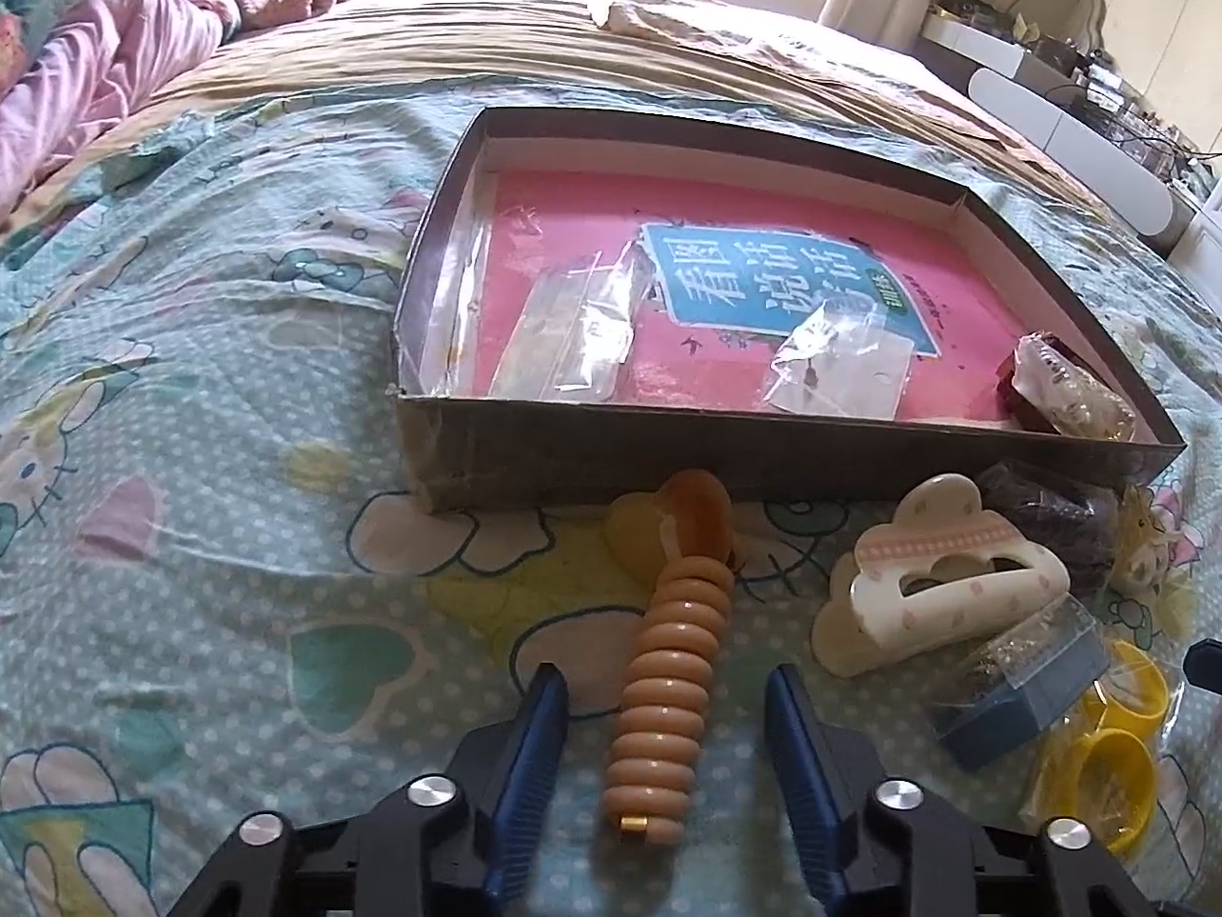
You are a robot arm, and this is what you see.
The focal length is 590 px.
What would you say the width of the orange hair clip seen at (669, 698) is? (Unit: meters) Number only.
0.017
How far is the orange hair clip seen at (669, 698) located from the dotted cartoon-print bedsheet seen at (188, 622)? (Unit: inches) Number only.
4.6
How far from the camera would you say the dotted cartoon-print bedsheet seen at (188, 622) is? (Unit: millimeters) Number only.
106
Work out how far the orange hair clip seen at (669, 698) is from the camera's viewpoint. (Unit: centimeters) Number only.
11.2
